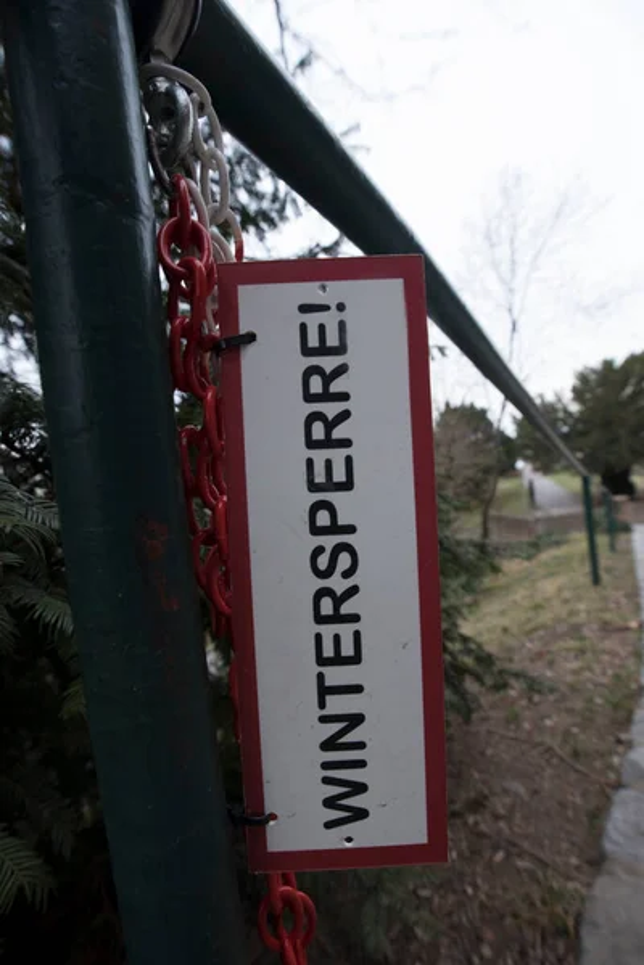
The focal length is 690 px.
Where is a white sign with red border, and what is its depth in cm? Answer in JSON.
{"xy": [335, 560], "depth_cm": 34.0}
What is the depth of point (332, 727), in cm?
34.1
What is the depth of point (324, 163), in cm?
41.4
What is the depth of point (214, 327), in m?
0.343
